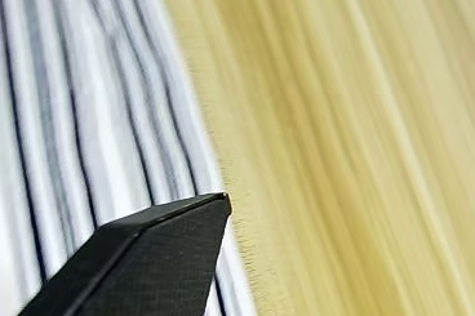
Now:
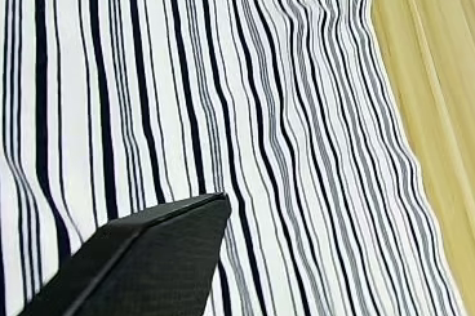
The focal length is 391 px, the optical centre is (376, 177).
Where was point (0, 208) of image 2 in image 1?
out of view
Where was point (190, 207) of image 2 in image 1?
on the gripper
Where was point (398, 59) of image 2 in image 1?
out of view
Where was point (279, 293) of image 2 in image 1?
out of view
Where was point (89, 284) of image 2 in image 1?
on the gripper
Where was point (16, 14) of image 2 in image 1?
out of view
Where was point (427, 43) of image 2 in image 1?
out of view
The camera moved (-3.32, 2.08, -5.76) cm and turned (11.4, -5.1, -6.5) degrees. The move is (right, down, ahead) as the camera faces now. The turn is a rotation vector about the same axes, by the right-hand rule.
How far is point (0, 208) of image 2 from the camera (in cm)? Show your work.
Same point in image 1: out of view, so can't triangulate
Depth by eye: about 12.1 cm
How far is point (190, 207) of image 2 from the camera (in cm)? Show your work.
Same point in image 1: it moves with the camera, so can't triangulate
Depth by eye: about 8.3 cm
